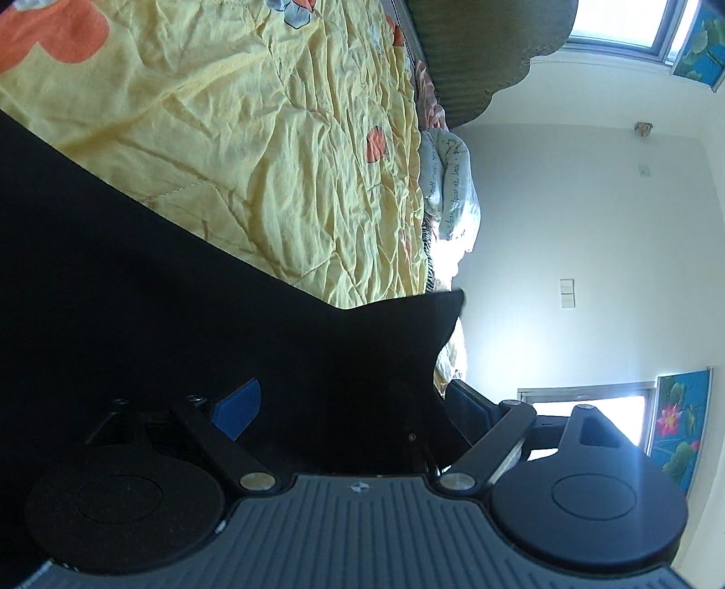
Q1. Give me the depth of point (254, 441). (Unit: cm)
A1. 16.9

Q2. Give me the depth of point (317, 75). (Unit: cm)
A2. 26.9

Q3. Give me the depth of point (167, 273). (Unit: cm)
A3. 12.6

Q4. Give me the depth of point (535, 173). (Unit: cm)
A4. 189.4

Q5. Give me the depth of point (297, 177). (Unit: cm)
A5. 24.1

Q6. Give me the depth of point (315, 262). (Unit: cm)
A6. 27.0

Q7. How far from point (254, 441) is point (317, 75)? (Unit: cm)
A7. 30.4

Q8. Where along the depth axis is point (649, 315), counting from the camera? (Unit: cm)
A8. 156.9

